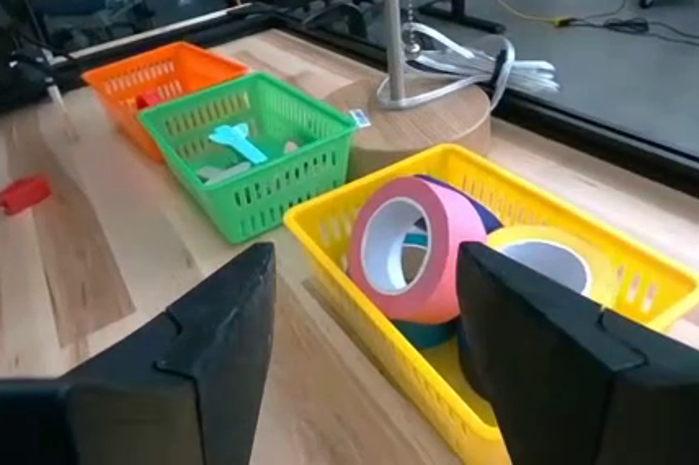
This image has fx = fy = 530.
Prompt: Which horizontal and vertical shift centers the end effector on the yellow plastic basket located at <641, 284>? Answer in a sentence.
Response: Shift it 11.9 centimeters to the right and 6.4 centimeters down.

Prompt: After going 10 centimeters forward, am I still short of the pink tape roll located at <407, 245>?
Response: Yes

Prompt: quick check: the pink tape roll located at <407, 245> left or right of the tool tip
Tell me briefly.
Response: Right!

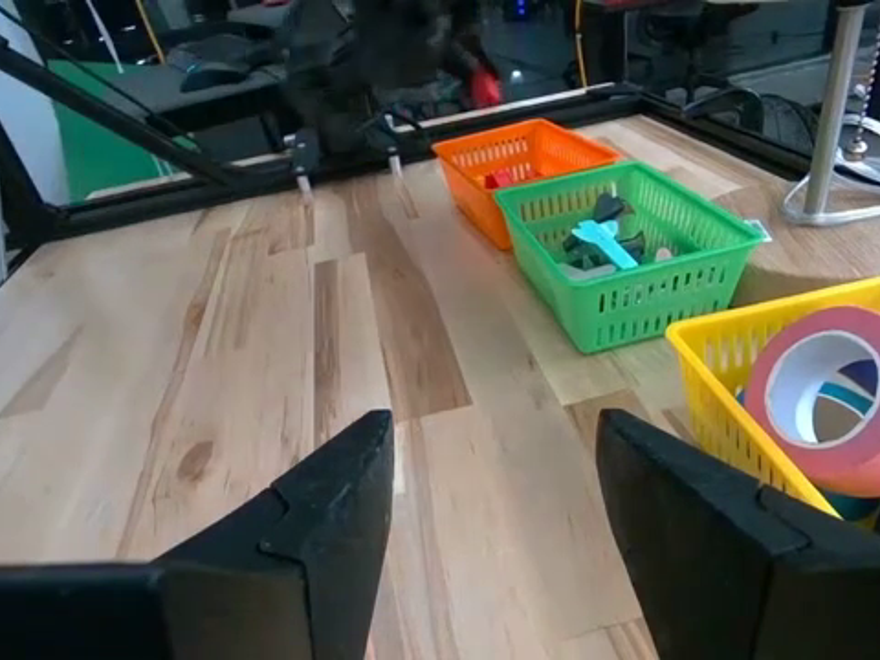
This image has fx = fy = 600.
Prompt: After going 5 centimeters forward, am I still short of the tape located at <849, 398>?
Response: Yes

Prompt: quick check: the tape located at <849, 398> left or right of the tool tip
Tell me briefly.
Response: Right!

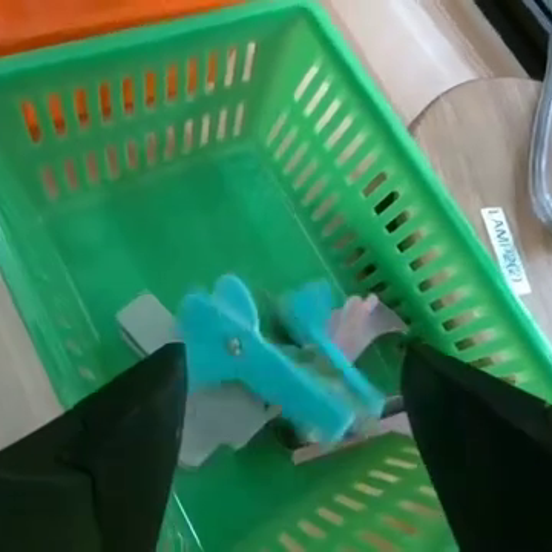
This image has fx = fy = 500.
Prompt: After going 10 centimeters forward, am I still short of the green basket located at <399, 262>?
Response: No

Prompt: quick check: the green basket located at <399, 262> left or right of the tool tip
Tell me briefly.
Response: Right!

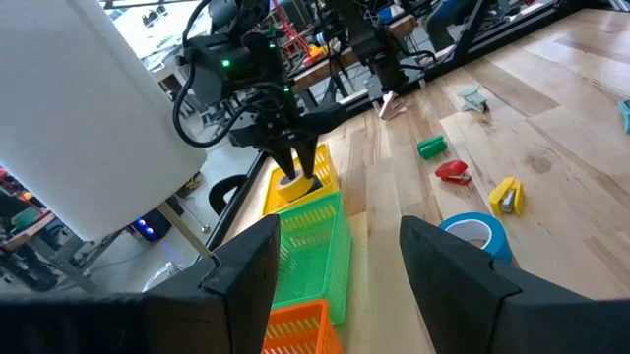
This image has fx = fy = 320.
Prompt: After going 60 centimeters forward, am I still short of the red stapler located at <453, 174>?
Response: No

Prompt: quick check: the yellow stapler located at <507, 195> left or right of the tool tip
Tell me briefly.
Response: Right!

